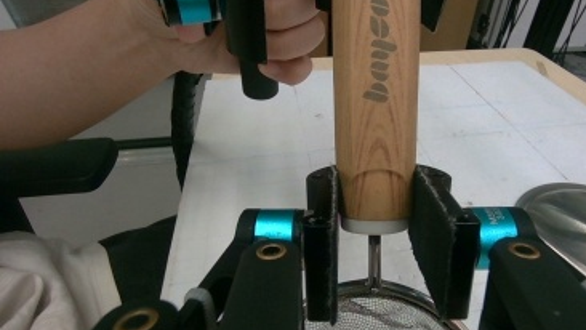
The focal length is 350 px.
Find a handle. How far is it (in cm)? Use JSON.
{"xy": [375, 18], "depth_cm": 8.1}
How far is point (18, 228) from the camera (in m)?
0.42
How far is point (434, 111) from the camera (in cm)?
44.8
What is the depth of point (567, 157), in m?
0.38
